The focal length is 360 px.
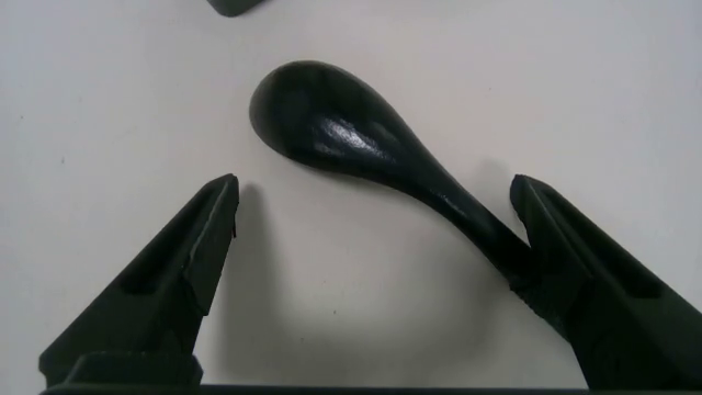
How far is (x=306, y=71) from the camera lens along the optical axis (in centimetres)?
11.9

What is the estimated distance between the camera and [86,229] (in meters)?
0.138

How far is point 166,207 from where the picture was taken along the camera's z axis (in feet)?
0.458

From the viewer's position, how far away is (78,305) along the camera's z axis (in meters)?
0.132

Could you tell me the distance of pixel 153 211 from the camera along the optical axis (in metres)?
0.139

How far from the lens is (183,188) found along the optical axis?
5.54 inches

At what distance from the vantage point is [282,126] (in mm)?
117
